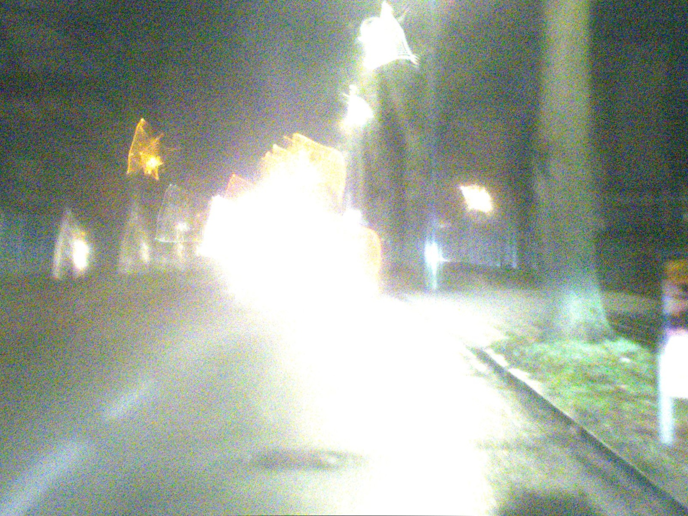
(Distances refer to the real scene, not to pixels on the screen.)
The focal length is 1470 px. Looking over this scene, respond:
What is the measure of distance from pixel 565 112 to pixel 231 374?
4302 mm

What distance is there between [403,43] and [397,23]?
553 millimetres

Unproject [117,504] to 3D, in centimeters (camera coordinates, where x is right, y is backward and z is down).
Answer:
(-123, -803, 133)

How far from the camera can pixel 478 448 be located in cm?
1019

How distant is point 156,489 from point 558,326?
725cm

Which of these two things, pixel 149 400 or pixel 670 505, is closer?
pixel 670 505

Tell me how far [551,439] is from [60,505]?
13.2ft

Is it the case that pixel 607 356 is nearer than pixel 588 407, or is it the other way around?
pixel 588 407

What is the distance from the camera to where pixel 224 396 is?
13104 mm

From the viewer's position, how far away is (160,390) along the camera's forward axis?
1372 centimetres

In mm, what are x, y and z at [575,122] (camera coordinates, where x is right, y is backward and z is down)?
(2345, -14960, -1367)

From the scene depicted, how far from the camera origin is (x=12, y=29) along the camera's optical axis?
43318 millimetres

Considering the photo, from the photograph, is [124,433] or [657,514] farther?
[124,433]

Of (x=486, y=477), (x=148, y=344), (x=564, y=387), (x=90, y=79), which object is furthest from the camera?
(x=90, y=79)

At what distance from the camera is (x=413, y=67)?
3990 centimetres

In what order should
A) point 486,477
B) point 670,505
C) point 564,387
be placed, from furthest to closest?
point 564,387 > point 486,477 > point 670,505

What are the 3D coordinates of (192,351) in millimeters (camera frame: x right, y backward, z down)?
(-1834, -17838, 1120)

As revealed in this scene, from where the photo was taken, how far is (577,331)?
48.9 ft

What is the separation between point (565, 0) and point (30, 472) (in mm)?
8131

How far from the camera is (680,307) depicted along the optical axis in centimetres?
909

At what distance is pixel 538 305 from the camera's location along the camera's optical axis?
50.0 ft

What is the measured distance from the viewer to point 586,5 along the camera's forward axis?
48.8ft

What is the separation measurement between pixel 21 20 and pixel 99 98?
3422 millimetres
